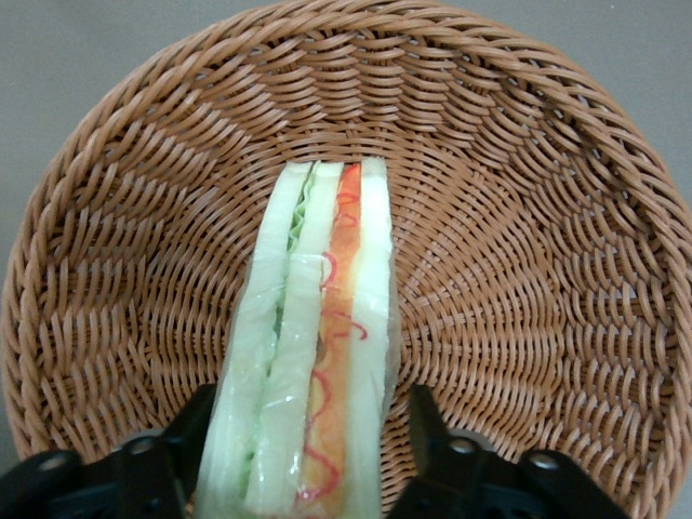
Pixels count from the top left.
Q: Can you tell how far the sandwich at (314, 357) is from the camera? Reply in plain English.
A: Approximately 12.4 centimetres.
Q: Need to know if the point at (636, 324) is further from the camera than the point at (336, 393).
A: yep
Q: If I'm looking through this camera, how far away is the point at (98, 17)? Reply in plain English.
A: Close to 21.0 centimetres.
